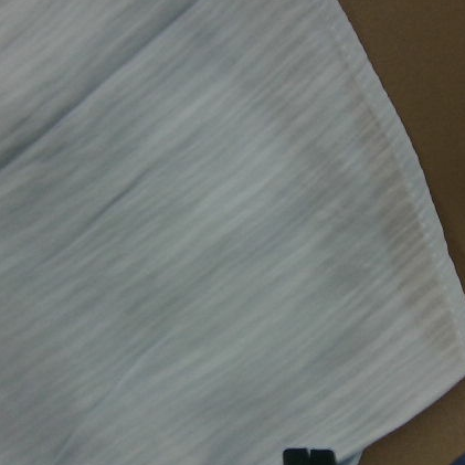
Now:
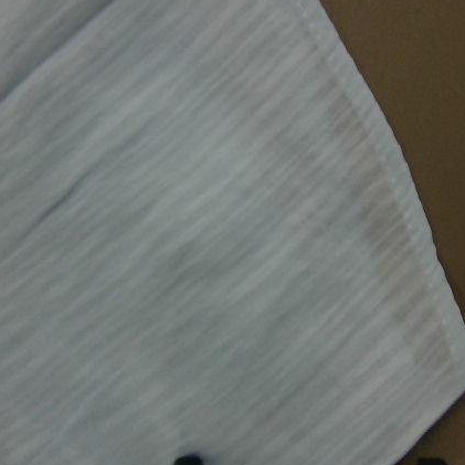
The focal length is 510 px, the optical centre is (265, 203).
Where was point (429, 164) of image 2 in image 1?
[441, 171]
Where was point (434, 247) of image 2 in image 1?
[445, 244]
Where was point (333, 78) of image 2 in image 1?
[360, 94]
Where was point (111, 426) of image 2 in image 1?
[161, 382]
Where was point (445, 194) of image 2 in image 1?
[454, 199]
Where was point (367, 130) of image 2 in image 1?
[388, 141]
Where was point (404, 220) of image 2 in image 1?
[418, 219]
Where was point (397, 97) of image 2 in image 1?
[416, 112]
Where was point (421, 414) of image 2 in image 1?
[423, 386]
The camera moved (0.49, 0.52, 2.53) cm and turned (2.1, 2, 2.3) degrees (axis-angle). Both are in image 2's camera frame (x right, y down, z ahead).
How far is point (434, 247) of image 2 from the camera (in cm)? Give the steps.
Same point in image 1: (445, 244)
Lens distortion: small
Without the rotation = (445, 244) rotated by (-2.1, -2, -2.3) degrees = (428, 255)
Parallax in y = 255 − 247 = 8 px, too small to triangulate
Estimated depth ≈ 15.2 cm
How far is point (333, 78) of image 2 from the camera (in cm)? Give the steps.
Same point in image 1: (360, 94)
Lens distortion: small
Without the rotation = (360, 94) rotated by (-2.1, -2, -2.3) degrees = (337, 111)
Parallax in y = 111 − 78 = 33 px
Pixels from centre = 111 − 203 = -92 px
Depth = (focal length × move down − pixels from centre × move ahead) ÷ parallax = (510 × 0.52 − (-92) × 2.53) ÷ 33 = (265.2 − (-232.76)) ÷ 33 = 497.96 ÷ 33 = 15.1 cm
